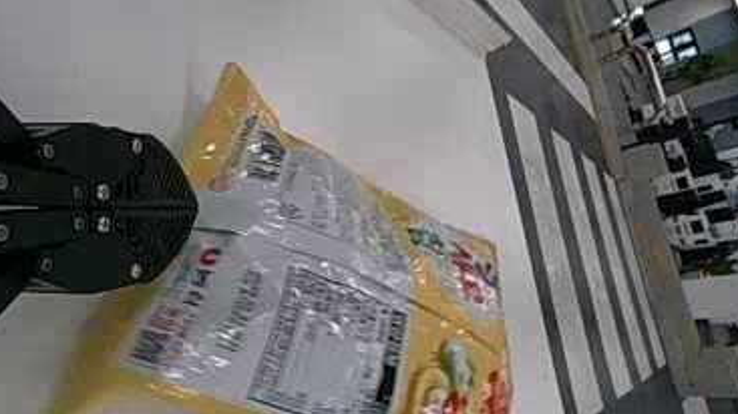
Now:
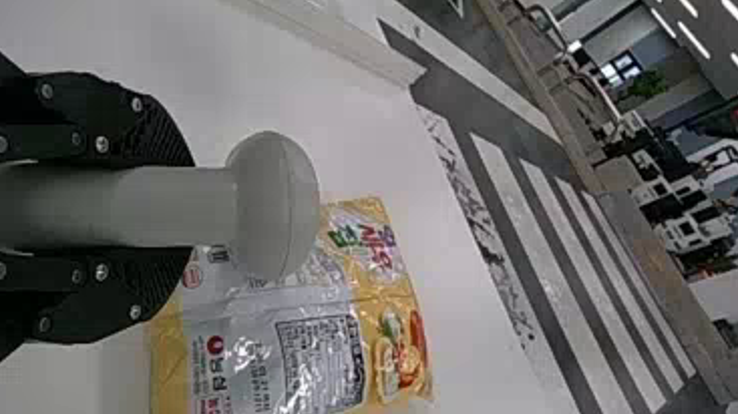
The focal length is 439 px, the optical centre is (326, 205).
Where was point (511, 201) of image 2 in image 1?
[533, 173]
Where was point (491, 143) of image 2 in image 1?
[526, 109]
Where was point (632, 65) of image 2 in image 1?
[690, 44]
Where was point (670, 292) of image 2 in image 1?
[663, 285]
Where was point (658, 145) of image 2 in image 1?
[693, 137]
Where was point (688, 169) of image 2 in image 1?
[716, 167]
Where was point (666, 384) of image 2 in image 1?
[636, 372]
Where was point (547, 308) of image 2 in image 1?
[546, 286]
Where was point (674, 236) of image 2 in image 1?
[682, 231]
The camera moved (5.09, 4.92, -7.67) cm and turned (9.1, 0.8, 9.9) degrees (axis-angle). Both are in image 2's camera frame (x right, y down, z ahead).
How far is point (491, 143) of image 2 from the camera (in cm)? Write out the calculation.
In image 1: (526, 109)
Lens distortion: small
Corrected for the turn = (526, 109) rotated by (-9.1, -0.8, -9.9) degrees = (500, 149)
Disparity in x = 500 − 491 = 9 px, too small to triangulate
Depth by eye ≈ 368.0 cm
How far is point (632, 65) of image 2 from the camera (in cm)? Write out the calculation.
In image 1: (690, 44)
Lens distortion: small
Corrected for the turn = (690, 44) rotated by (-9.1, -0.8, -9.9) degrees = (636, 66)
Disparity in x = 636 − 632 = 4 px, too small to triangulate
Depth by eye ≈ 1218.4 cm
